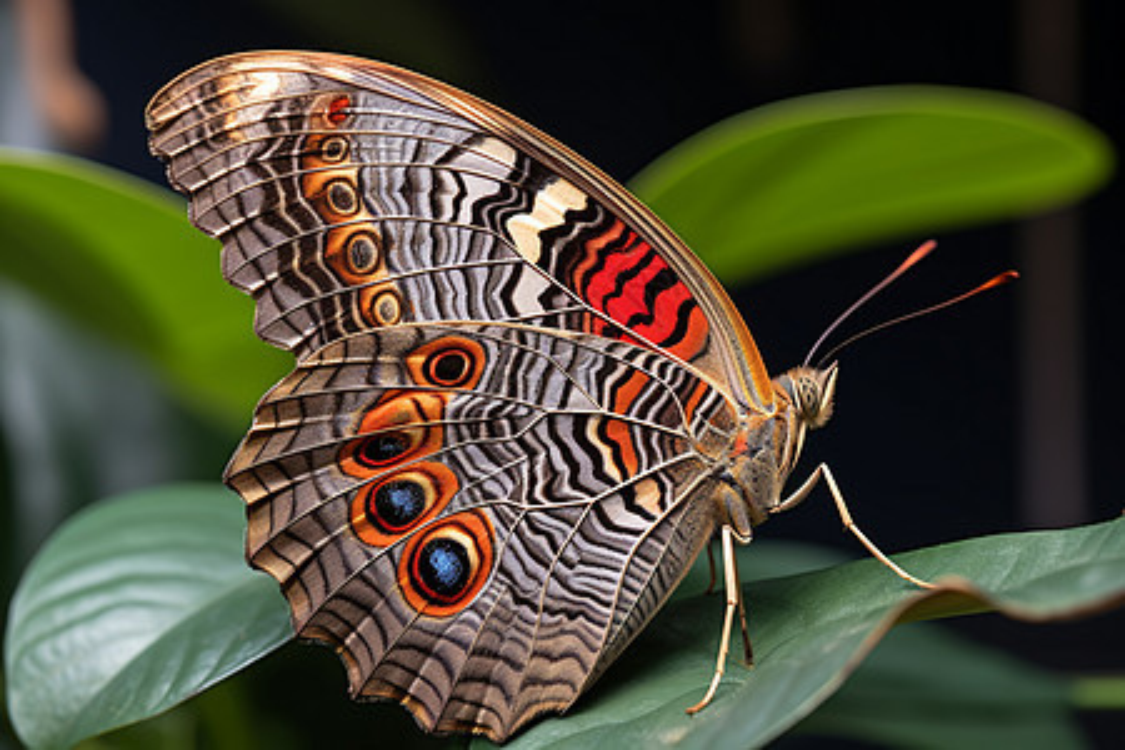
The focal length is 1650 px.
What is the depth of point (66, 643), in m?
0.112
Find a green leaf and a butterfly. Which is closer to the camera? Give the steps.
Green leaf: pixel (866, 171), depth ~ 13.9 cm
Butterfly: pixel (471, 383), depth ~ 10.7 cm
Compare the depths: 10.7 < 13.9
Closer to the camera: butterfly
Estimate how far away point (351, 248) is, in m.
0.105
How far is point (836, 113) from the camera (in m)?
0.128
